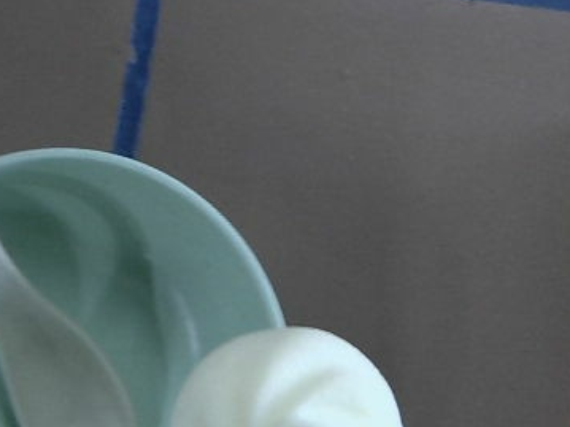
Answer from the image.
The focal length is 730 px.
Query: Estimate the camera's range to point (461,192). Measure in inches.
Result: Its depth is about 11.1 in.
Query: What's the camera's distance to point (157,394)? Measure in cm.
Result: Around 26.0 cm.
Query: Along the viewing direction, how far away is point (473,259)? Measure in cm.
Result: Point (473,259) sits about 28.0 cm away.
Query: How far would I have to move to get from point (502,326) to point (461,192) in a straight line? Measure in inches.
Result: I get 2.0 in.
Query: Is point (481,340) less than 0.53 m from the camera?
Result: yes
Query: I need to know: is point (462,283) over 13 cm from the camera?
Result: yes
